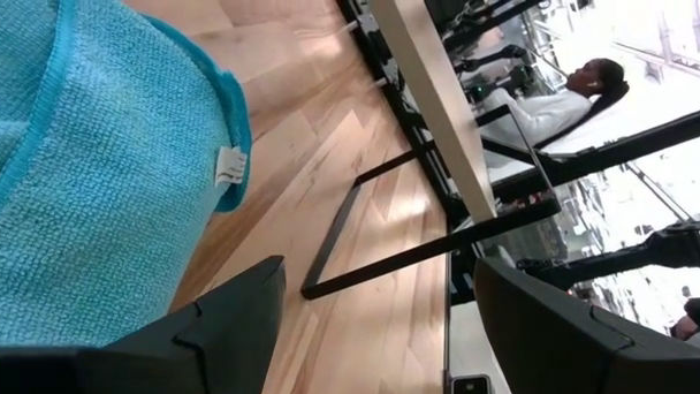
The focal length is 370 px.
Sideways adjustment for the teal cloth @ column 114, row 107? 4.2 inches to the left
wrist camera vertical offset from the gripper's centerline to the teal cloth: 1.7 inches up
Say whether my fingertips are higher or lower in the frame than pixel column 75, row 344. higher
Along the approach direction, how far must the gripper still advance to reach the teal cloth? 2.3 inches
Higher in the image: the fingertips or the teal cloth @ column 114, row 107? the teal cloth @ column 114, row 107
